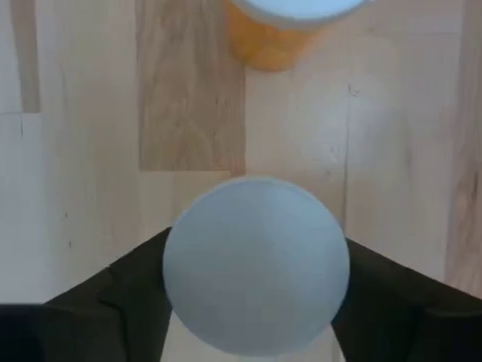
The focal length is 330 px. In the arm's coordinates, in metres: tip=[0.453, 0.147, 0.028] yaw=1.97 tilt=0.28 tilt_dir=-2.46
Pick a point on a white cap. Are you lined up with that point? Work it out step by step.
White cap: pixel (257, 260)
Going straight down, the gripper lands at: (246, 238)
Gap right in the picture: about 0.002 m
Gap up in the picture: about 0.002 m
Picture right, in the arm's axes = (cos(yaw), sin(yaw)) = (cos(1.97), sin(1.97)) = (-0.389, 0.921)
Picture up, in the arm's axes = (-sin(yaw), cos(yaw)) = (-0.921, -0.389)
Move = gap right * picture right + gap up * picture up = 0.002 * (-0.389, 0.921) + 0.002 * (-0.921, -0.389) = (-0.003, 0.001) m
New position = tip + move = (0.453, 0.147) + (-0.003, 0.001) = (0.450, 0.148) m
Distance to move = sqrt((-0.003)^2 + 0.001^2) = 0.003 m
Lined up (within 0.02 m)? 0.003 < 0.02, so yes
